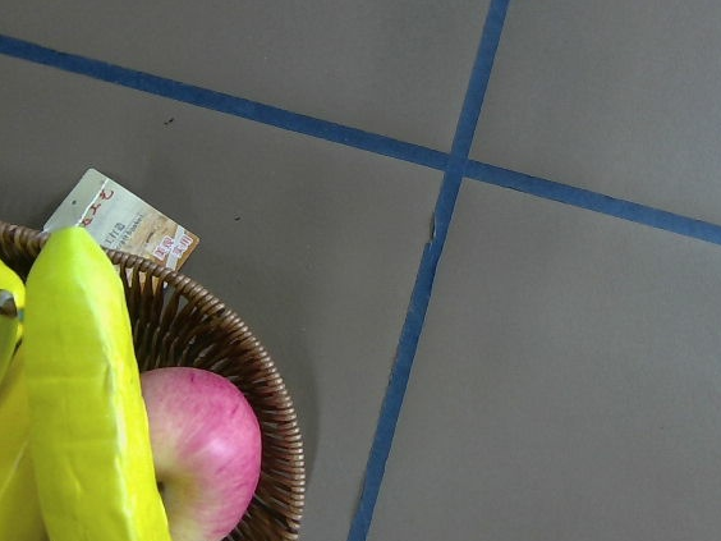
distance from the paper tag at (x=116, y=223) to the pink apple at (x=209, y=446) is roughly 13.9 cm
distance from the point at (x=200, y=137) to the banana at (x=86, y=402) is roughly 17.2 cm
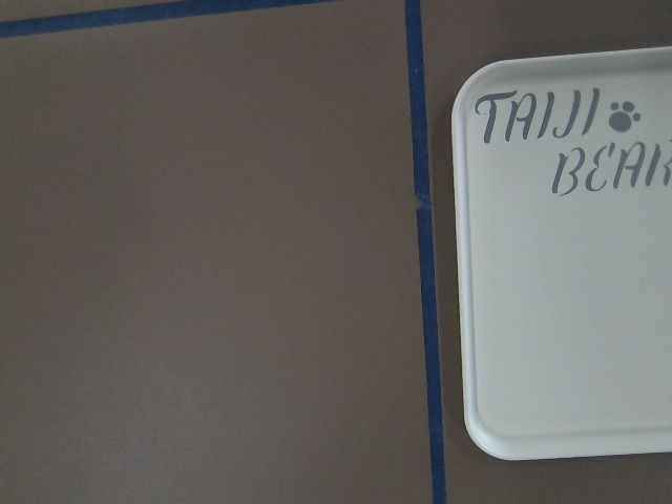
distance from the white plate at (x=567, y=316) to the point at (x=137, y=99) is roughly 32.5 cm
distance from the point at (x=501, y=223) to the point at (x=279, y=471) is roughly 24.1 cm
